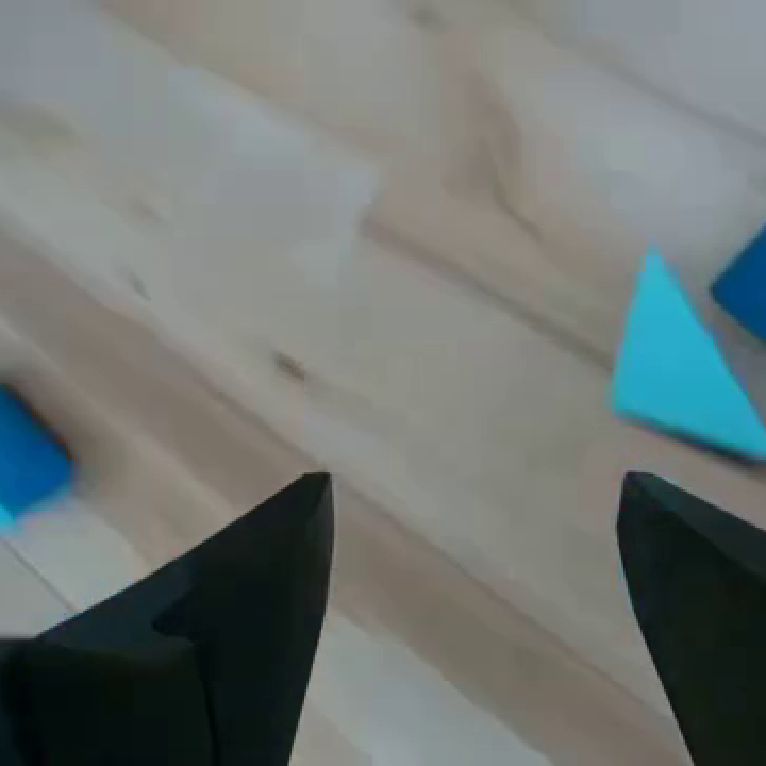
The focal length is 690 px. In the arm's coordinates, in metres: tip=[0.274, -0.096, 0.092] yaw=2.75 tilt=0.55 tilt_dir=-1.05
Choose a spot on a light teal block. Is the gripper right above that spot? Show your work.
Light teal block: pixel (673, 386)
Going straight down, the gripper lands at: (607, 441)
Offset right in the image ≈ 0.020 m
Offset up in the image ≈ 0.017 m
Image right, in the arm's axes = (cos(yaw), sin(yaw)) = (cos(2.75), sin(2.75)) = (-0.924, 0.382)
Image up, in the arm's axes = (-sin(yaw), cos(yaw)) = (-0.382, -0.924)
Move = offset right × image right + offset up × image up = 0.020 × (-0.924, 0.382) + 0.017 × (-0.382, -0.924) = (-0.025, -0.008) m
Target = tip + move = (0.274, -0.096) + (-0.025, -0.008) = (0.249, -0.104) m
Distance to move = √((-0.025)² + (-0.008)²) = 0.026 m
Lined up (within 0.02 m)? 0.026 ≥ 0.02, so no
